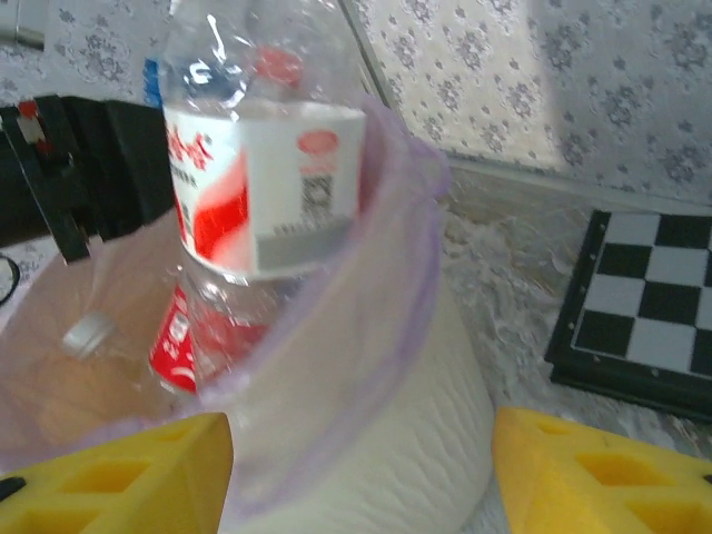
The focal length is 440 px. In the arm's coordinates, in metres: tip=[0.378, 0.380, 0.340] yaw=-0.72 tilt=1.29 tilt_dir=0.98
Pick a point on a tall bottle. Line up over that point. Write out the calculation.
Tall bottle: at (268, 189)
Spot straight below the gripper: below the image
Offset right in the image ≈ -0.016 m
Offset up in the image ≈ 0.065 m
Image right, in the arm's axes = (cos(yaw), sin(yaw)) = (cos(-0.72), sin(-0.72)) = (0.752, -0.659)
Image up, in the arm's axes = (-sin(yaw), cos(yaw)) = (0.659, 0.752)
Move = offset right * image right + offset up * image up = -0.016 * (0.752, -0.659) + 0.065 * (0.659, 0.752) = (0.031, 0.059) m
Goal = tip + move = (0.378, 0.380) + (0.031, 0.059) = (0.409, 0.439) m
Distance to move = sqrt(0.031^2 + 0.059^2) = 0.067 m
Lined up to begin with (within 0.02 m)? 0.067 >= 0.02, so no
